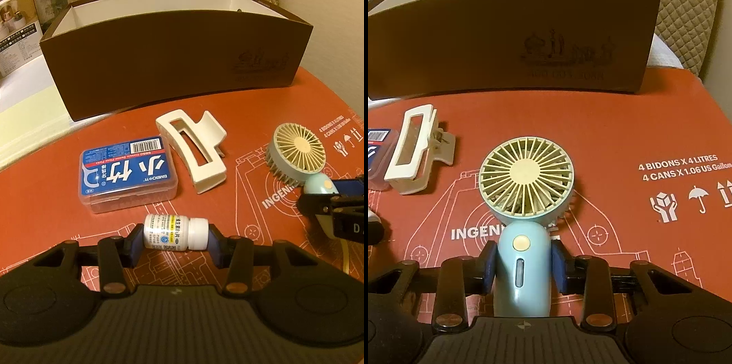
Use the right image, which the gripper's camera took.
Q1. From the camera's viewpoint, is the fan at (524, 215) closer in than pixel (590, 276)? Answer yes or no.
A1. no

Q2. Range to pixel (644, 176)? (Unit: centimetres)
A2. 20.5 centimetres

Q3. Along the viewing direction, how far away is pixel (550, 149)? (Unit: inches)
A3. 6.3 inches

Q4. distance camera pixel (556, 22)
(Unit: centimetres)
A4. 19.5 centimetres

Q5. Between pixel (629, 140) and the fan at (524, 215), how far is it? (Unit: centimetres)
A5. 13.6 centimetres

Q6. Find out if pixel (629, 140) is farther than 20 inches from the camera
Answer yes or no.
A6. no

